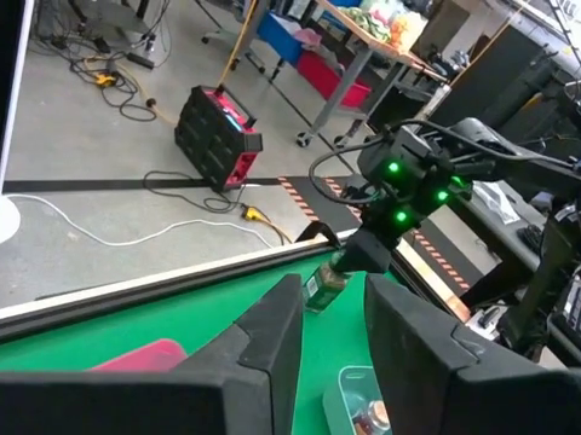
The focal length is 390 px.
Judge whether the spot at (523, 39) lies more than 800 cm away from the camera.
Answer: No
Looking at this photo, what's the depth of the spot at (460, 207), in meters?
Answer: Maybe 1.153 m.
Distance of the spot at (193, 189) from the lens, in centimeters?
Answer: Its depth is about 216.8 cm.
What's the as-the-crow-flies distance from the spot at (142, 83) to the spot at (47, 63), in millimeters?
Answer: 572 mm or so.
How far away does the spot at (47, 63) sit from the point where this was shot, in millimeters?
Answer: 2331 mm, roughly.
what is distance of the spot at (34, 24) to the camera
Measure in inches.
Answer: I'd say 96.6 in.
